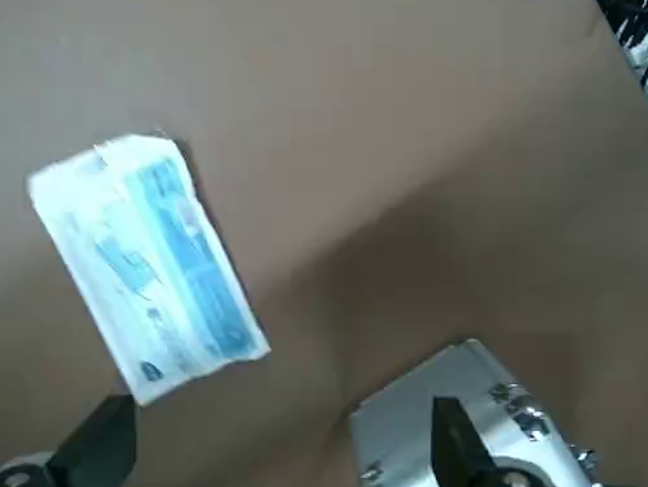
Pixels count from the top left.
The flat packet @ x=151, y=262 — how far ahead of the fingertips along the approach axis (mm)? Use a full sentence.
In the gripper's forward direction, the gap from the tips to the flat packet @ x=151, y=262 measures 318 mm.
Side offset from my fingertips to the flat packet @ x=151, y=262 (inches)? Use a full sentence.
Centering the tool tip on the flat packet @ x=151, y=262 calls for a sideways translation of 5.9 in left.
